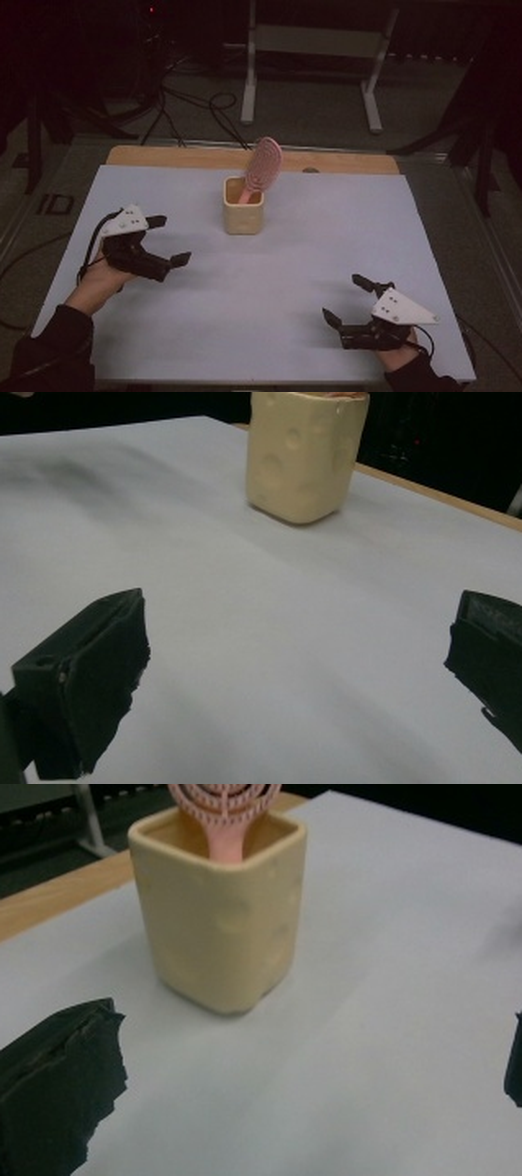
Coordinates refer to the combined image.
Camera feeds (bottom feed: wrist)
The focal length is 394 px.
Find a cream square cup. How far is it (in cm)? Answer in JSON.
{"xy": [221, 911], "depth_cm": 20.4}
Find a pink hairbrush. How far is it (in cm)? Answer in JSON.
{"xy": [223, 812], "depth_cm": 23.1}
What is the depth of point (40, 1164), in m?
0.062
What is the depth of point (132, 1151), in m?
0.202
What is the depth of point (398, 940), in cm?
34.7
